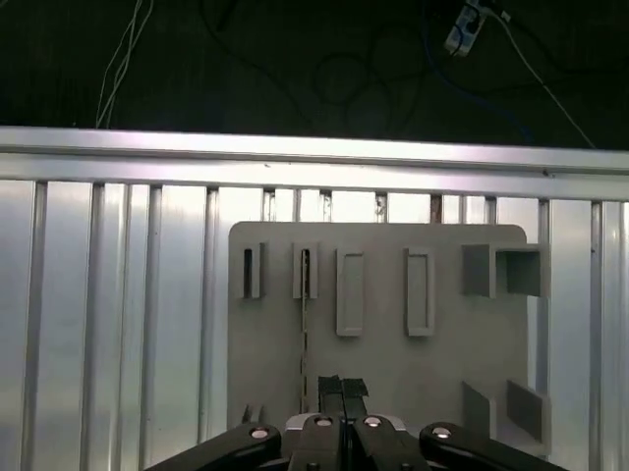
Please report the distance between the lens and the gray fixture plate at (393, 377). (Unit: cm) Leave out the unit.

26.5

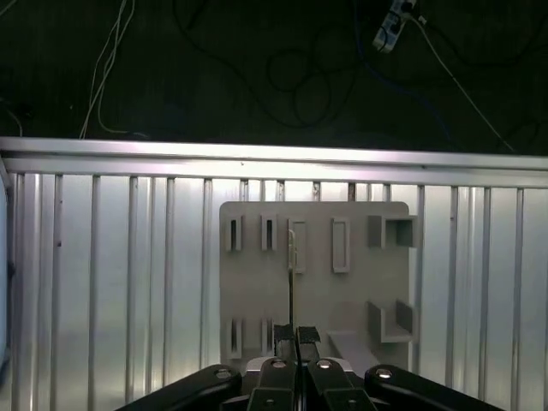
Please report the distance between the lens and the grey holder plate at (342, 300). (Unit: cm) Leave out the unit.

36.9

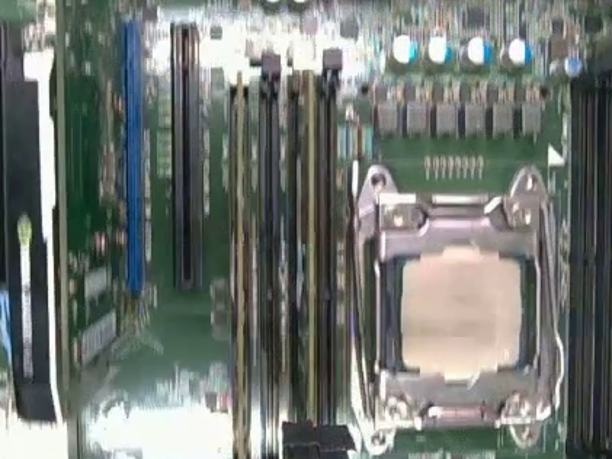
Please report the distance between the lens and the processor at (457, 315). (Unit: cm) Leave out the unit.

20.6

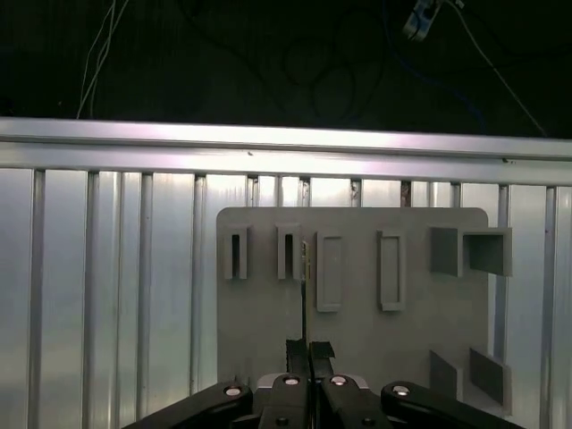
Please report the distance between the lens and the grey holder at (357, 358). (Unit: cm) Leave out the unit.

26.6

